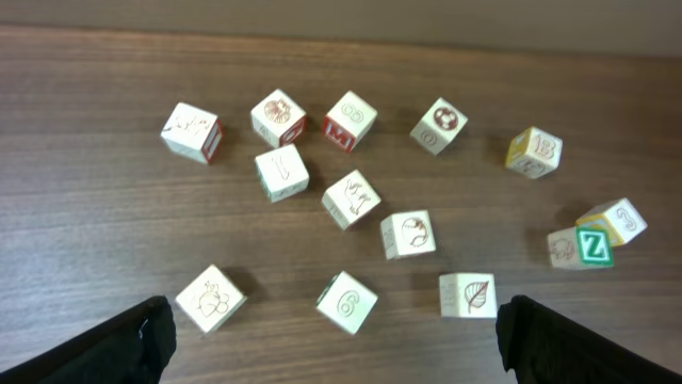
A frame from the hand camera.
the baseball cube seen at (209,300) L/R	left
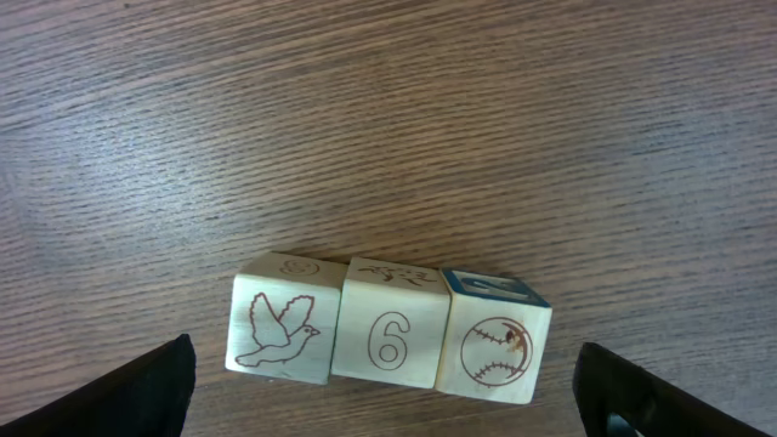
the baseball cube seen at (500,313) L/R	right
